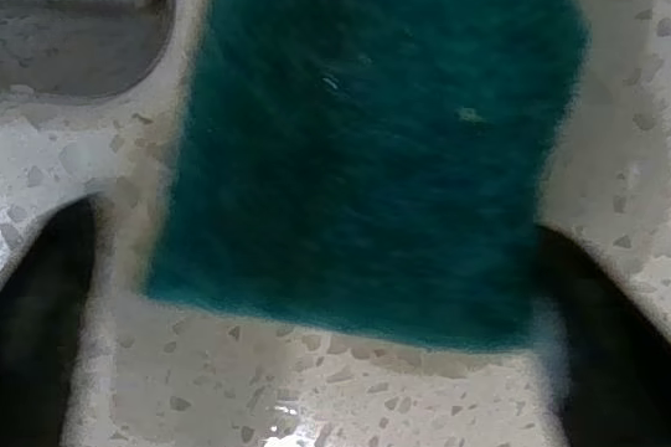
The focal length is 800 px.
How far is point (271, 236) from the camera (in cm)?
11.2
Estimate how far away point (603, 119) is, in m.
0.13
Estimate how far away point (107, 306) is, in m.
0.14
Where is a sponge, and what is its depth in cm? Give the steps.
Position in the image: (367, 82)
Endpoints: (203, 29), (571, 95)
Apparent size = √((571 - 203)² + (95 - 29)²) = 374 px
Physical size ≈ 5.0 cm
Depth = focal length · physical size / apparent size = 800 · 5.0 / 374 = 10.7 cm
